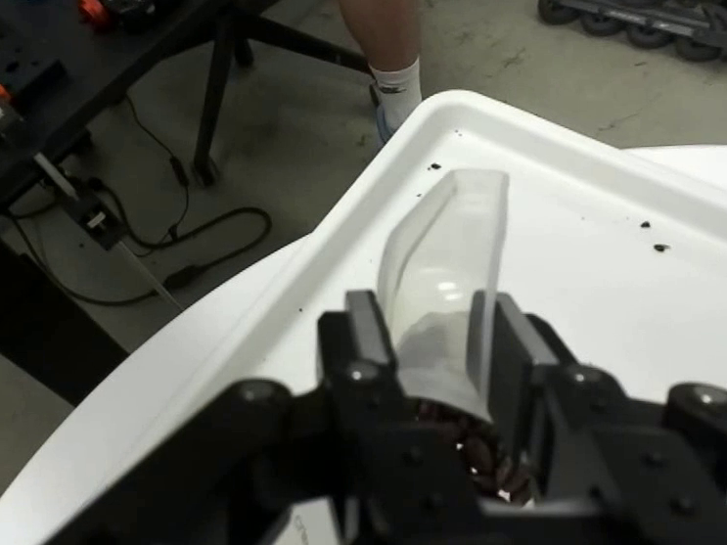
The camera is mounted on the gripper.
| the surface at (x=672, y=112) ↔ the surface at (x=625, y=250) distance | 1.1 m |
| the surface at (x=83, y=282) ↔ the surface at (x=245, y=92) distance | 0.6 m |
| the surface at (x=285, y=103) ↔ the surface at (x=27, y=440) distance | 0.9 m |
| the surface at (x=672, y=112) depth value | 1.4 m |
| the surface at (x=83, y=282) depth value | 1.4 m |
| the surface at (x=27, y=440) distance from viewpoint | 1.3 m |
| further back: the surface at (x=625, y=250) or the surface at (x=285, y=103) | the surface at (x=285, y=103) |
